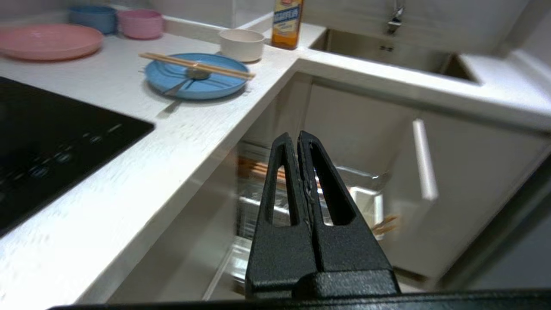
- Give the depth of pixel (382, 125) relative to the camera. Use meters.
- Depth: 0.82 meters.
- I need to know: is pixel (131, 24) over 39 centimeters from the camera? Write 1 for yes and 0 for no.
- 1
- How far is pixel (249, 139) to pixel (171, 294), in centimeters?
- approx 54 centimeters
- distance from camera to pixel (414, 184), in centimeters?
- 56 centimeters, roughly.
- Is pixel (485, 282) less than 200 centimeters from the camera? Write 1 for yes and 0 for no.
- 1
